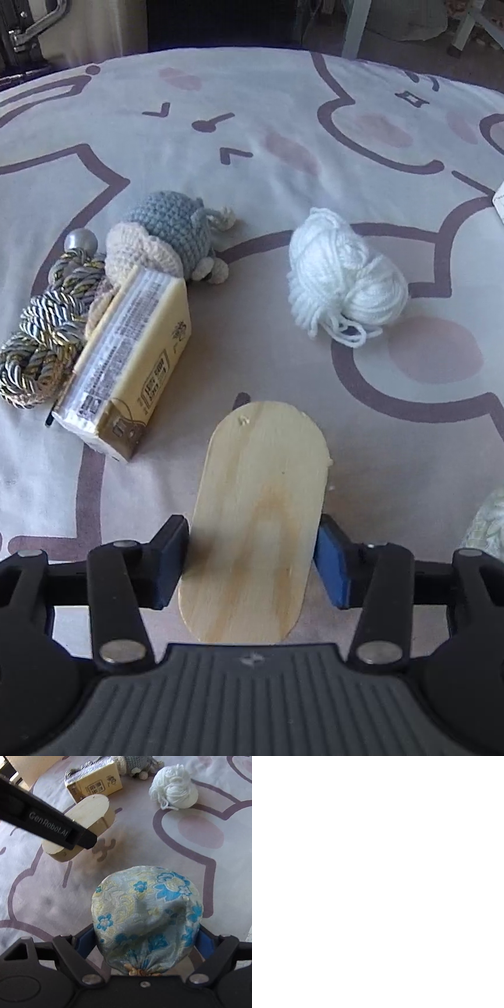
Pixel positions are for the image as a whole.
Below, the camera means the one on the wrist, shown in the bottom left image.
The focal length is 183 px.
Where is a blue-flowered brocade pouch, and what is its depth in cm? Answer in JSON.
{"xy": [146, 910], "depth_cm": 9.9}
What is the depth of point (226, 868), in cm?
19.8
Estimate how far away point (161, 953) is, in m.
0.100
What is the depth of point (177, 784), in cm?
19.6
